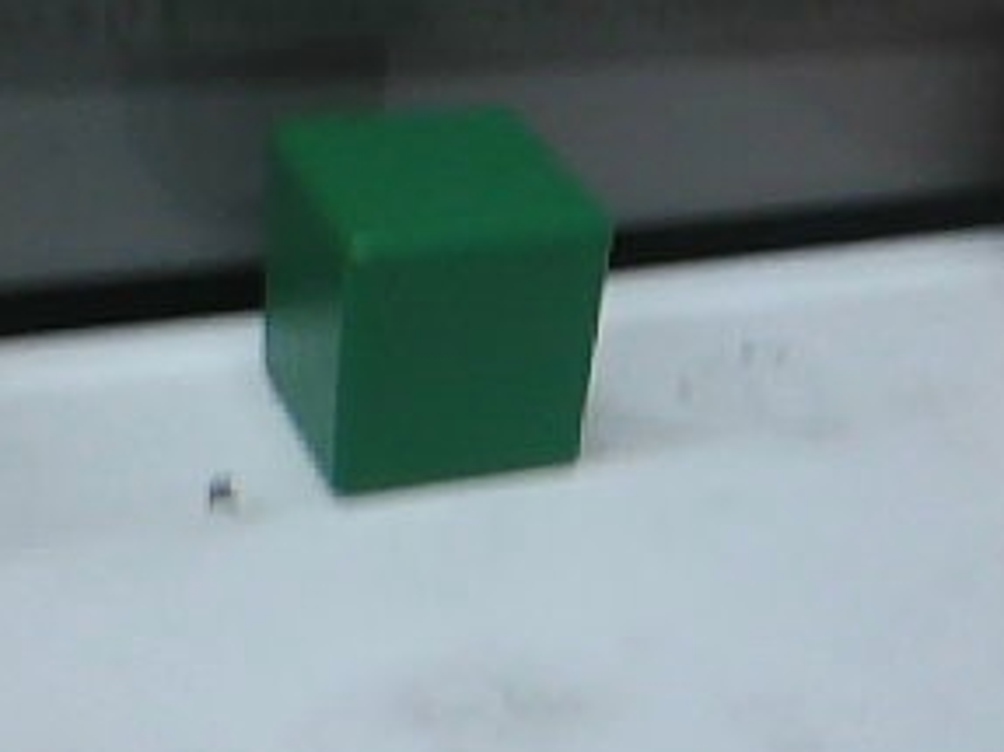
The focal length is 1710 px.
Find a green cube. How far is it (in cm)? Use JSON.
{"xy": [435, 243], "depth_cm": 28.7}
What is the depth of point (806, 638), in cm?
29.4
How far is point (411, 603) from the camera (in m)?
0.288
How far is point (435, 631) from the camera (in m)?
0.283
